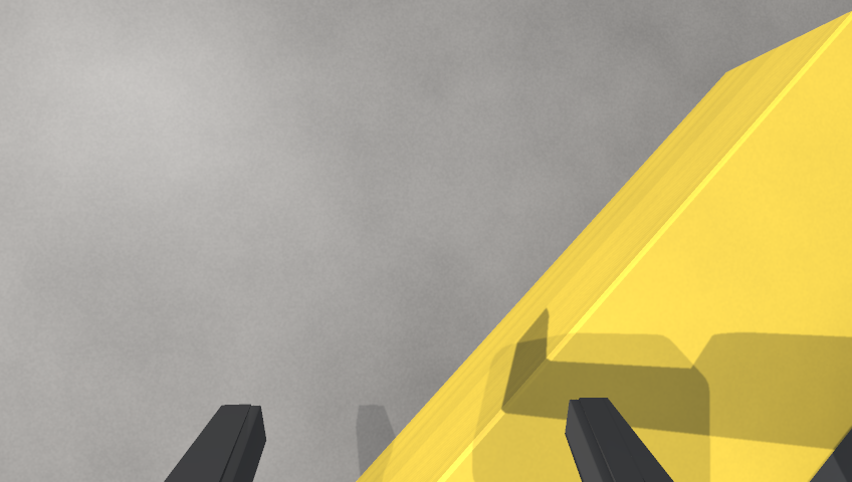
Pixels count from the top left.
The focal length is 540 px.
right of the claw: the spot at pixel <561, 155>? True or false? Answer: True.
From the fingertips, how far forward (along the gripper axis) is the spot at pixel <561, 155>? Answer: The spot at pixel <561, 155>: 7.7 cm.
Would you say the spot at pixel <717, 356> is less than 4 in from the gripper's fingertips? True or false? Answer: True.
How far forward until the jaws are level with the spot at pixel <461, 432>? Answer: 1.8 cm ahead.
